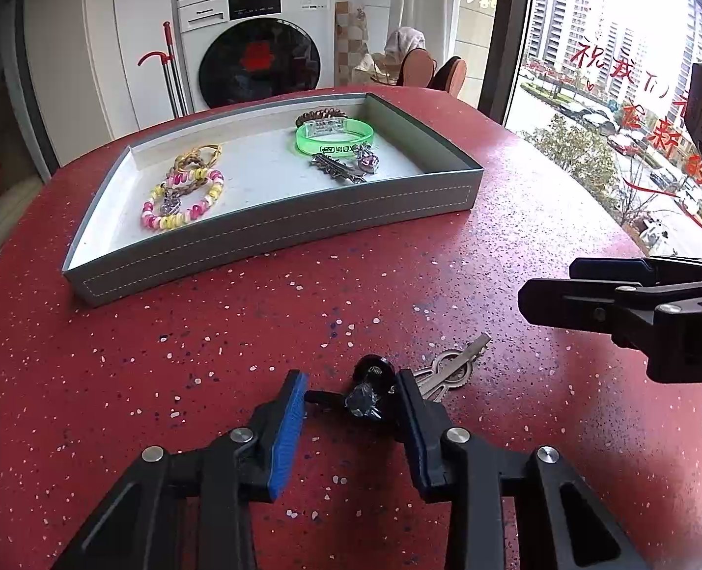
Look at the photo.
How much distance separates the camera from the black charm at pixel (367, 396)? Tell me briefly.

The depth is 4.2 inches.

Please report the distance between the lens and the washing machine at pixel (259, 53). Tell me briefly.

Close to 34.9 inches.

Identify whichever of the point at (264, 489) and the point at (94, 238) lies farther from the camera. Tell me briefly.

Looks like the point at (94, 238).

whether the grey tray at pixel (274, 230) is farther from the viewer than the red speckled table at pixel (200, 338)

Yes

